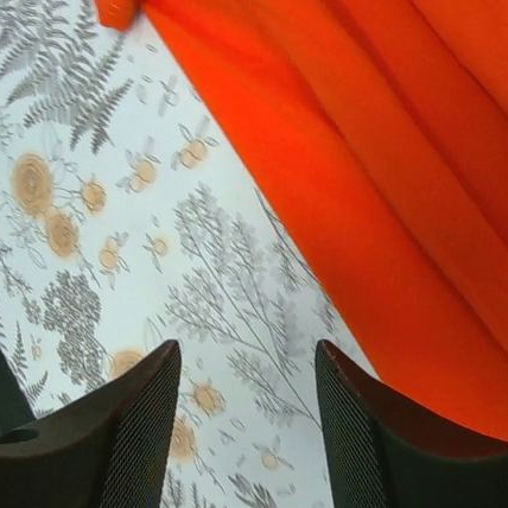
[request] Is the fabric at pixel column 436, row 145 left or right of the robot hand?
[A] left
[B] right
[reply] B
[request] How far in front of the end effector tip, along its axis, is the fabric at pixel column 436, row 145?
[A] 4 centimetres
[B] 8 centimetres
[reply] B
